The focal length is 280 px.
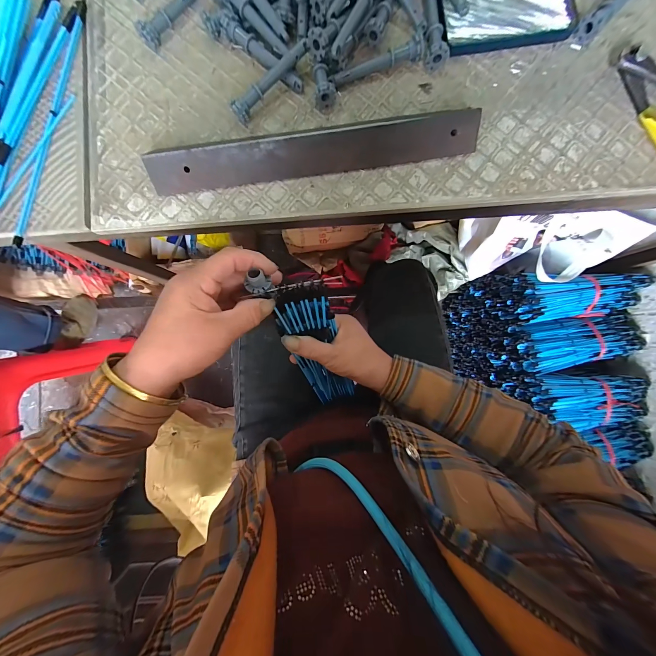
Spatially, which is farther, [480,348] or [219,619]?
[480,348]

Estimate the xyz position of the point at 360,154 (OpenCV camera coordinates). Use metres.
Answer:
(0.031, -0.167, 0.270)

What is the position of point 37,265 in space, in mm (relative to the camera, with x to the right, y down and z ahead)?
(-823, -178, 796)

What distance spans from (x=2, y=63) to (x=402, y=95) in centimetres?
37.9

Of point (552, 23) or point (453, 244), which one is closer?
point (552, 23)

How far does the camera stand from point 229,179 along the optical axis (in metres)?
0.28

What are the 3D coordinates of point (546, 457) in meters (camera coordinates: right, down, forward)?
(0.203, 0.120, 0.261)

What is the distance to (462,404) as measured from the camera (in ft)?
0.95

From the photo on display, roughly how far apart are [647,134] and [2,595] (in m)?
0.63

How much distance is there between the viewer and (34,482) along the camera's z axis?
19.2 centimetres

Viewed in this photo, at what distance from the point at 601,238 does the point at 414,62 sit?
507mm

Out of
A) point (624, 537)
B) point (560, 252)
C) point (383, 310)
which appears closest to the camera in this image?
point (624, 537)

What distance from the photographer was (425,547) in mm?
169

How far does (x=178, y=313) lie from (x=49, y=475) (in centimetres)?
14.1

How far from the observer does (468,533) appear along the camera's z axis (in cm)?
15.1

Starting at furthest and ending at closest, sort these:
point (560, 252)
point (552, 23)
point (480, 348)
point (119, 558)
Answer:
point (119, 558), point (480, 348), point (560, 252), point (552, 23)

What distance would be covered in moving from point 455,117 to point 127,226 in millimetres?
335

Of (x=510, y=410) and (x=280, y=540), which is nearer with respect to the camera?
(x=280, y=540)

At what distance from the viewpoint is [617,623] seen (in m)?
0.12

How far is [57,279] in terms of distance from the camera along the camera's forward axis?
35.10 inches

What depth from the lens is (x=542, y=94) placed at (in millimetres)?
281

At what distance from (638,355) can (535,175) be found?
709mm

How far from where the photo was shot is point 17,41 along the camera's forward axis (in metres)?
0.26
